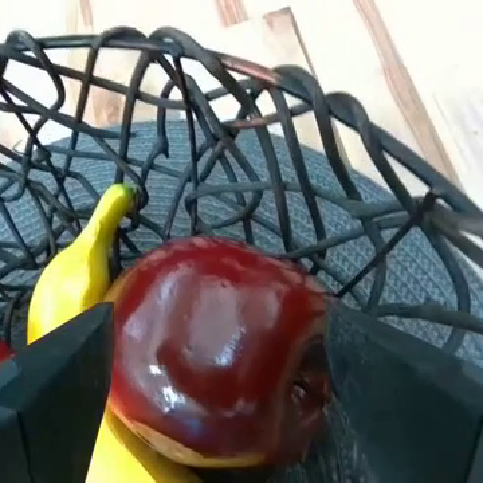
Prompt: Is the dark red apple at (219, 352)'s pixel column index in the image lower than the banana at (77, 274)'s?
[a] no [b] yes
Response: [a] no

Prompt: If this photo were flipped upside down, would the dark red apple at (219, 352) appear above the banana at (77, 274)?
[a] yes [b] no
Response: [a] yes

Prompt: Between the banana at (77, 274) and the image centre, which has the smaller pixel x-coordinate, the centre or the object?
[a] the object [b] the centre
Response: [a] the object

